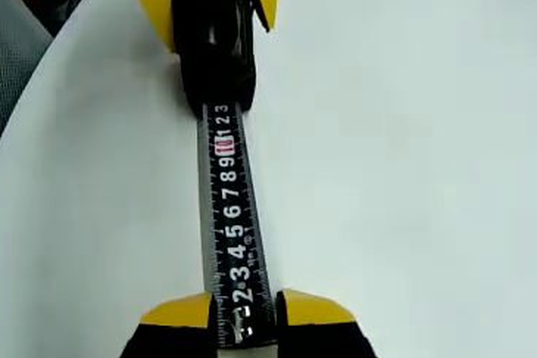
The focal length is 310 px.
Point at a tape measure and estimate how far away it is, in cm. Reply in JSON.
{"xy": [242, 292], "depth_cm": 11.7}
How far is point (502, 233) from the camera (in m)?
0.140
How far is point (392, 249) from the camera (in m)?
0.141
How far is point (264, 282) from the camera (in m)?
0.120
